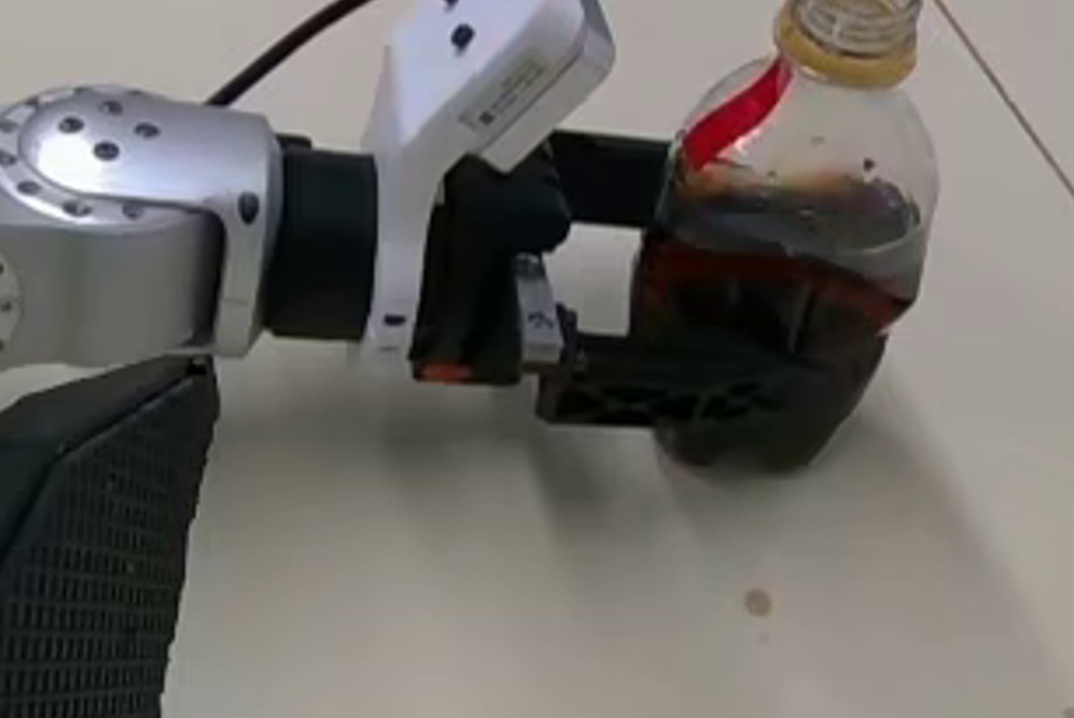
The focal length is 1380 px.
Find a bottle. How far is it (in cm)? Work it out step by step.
Pixel: (785, 239)
Endpoints: (669, 171), (923, 252)
Apparent size = sqrt((923 - 669)**2 + (252 - 171)**2) = 267 px
Actual size ~ 6.2 cm
Depth = focal length * actual size / apparent size = 1380 * 6.2 / 267 = 32.0 cm
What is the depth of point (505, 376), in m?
0.323
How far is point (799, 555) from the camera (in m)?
0.352
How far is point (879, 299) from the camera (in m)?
0.325
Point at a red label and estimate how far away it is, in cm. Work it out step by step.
Pixel: (739, 117)
Endpoints: (683, 158), (788, 77)
Apparent size = sqrt((788 - 683)**2 + (158 - 77)**2) = 133 px
Actual size ~ 3.1 cm
Depth = focal length * actual size / apparent size = 1380 * 3.1 / 133 = 32.2 cm
